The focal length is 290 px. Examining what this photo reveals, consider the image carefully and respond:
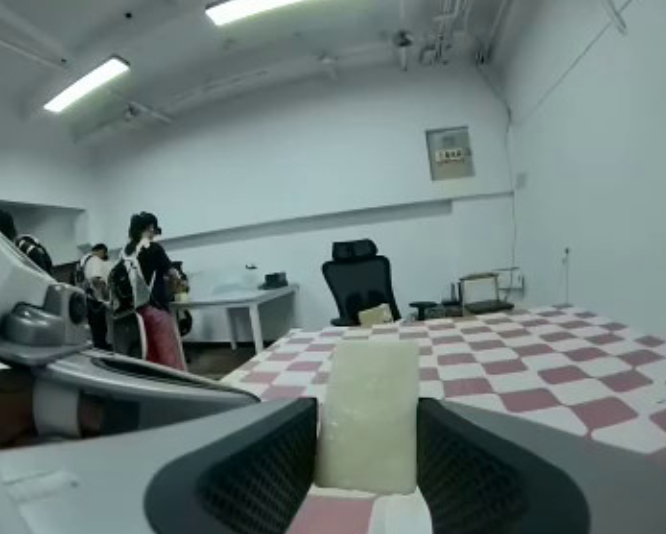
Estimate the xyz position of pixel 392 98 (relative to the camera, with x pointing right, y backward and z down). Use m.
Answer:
(0.620, -2.871, -1.845)

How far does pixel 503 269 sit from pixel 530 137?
133.9cm

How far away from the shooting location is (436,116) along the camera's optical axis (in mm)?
2766

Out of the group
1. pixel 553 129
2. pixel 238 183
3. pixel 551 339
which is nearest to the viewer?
pixel 551 339

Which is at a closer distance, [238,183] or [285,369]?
[285,369]

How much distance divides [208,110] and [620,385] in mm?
4397

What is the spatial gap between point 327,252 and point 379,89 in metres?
1.927

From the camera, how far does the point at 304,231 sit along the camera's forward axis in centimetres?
329.8

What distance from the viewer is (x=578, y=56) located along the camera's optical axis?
122.3cm

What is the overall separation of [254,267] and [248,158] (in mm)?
1402

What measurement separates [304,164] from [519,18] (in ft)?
8.528

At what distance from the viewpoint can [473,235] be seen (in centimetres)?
280.7

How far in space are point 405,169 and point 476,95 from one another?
1.173 metres

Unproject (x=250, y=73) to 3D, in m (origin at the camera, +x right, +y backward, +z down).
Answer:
(-0.950, -2.841, -2.110)

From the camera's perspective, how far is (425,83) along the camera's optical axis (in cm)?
276.8

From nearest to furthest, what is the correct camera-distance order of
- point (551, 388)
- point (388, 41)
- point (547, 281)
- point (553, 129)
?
point (551, 388) → point (553, 129) → point (547, 281) → point (388, 41)

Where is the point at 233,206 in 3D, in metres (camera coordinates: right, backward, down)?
(-1.213, -3.435, -0.724)

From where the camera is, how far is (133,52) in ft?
7.755

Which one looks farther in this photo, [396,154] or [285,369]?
[396,154]

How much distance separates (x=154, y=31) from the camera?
215.5cm

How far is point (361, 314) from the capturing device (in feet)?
6.303

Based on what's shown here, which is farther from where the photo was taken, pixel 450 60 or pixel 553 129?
pixel 450 60

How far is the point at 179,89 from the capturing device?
10.207 ft
